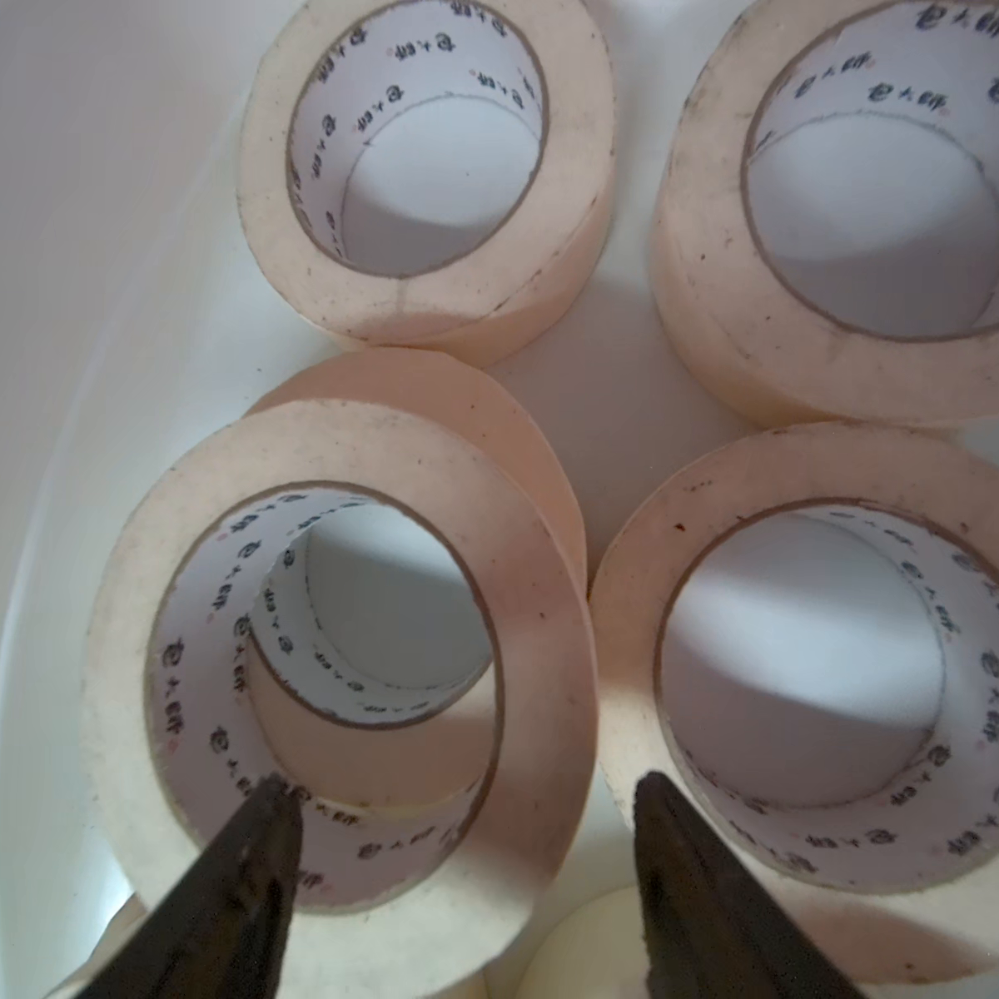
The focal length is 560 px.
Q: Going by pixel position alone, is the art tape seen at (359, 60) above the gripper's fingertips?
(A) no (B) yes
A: (B)
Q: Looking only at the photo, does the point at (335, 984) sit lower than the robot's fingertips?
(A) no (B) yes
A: (B)
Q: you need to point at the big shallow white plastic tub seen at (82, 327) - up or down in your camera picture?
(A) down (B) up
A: (B)
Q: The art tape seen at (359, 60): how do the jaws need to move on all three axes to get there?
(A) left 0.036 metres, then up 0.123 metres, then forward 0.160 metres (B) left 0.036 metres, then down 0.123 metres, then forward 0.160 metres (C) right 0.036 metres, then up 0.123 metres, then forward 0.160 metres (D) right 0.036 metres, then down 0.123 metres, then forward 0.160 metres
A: (A)
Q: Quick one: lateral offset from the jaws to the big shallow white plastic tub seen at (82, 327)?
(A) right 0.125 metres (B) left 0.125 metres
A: (B)
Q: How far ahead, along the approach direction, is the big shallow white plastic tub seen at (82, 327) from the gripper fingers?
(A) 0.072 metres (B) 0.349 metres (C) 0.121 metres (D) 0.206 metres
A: (C)
